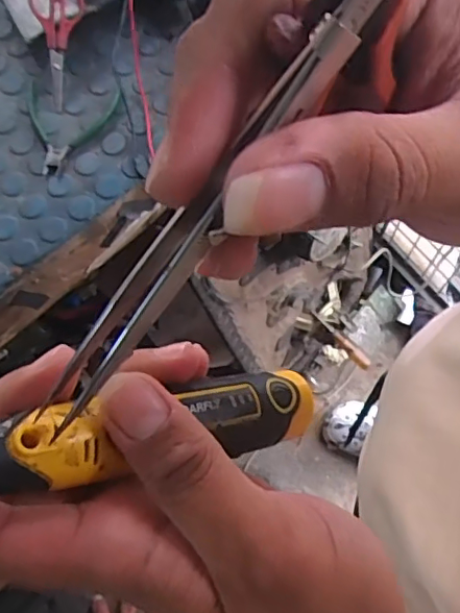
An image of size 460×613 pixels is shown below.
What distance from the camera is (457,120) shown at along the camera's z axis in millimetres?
123

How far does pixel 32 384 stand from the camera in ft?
0.56

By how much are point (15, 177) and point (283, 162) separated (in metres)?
0.54

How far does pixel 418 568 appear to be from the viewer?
0.914 ft

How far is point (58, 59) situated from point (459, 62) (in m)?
0.55

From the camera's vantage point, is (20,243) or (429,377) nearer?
(429,377)

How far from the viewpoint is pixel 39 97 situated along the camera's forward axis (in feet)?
2.01

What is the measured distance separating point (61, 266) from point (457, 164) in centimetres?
52.0

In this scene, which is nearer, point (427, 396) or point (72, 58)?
point (427, 396)

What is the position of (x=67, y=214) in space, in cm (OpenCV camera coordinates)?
(-15.8, -9.0, 56.7)

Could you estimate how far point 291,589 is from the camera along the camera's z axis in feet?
0.51

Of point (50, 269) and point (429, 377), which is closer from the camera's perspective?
point (429, 377)

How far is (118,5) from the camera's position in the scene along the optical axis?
0.61 meters

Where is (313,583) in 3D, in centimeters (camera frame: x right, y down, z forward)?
(2.2, 7.3, 15.6)

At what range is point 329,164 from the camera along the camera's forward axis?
0.11 meters

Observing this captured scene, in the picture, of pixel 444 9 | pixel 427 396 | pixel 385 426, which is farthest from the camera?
pixel 385 426

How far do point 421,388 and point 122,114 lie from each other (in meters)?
0.42

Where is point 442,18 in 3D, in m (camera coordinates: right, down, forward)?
(0.048, -0.065, 0.130)

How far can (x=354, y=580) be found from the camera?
0.16 metres

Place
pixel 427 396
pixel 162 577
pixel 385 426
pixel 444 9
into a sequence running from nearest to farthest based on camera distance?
pixel 444 9 → pixel 162 577 → pixel 427 396 → pixel 385 426

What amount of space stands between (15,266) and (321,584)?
1.545 ft

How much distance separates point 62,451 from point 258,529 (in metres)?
0.06

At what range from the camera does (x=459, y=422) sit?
294mm
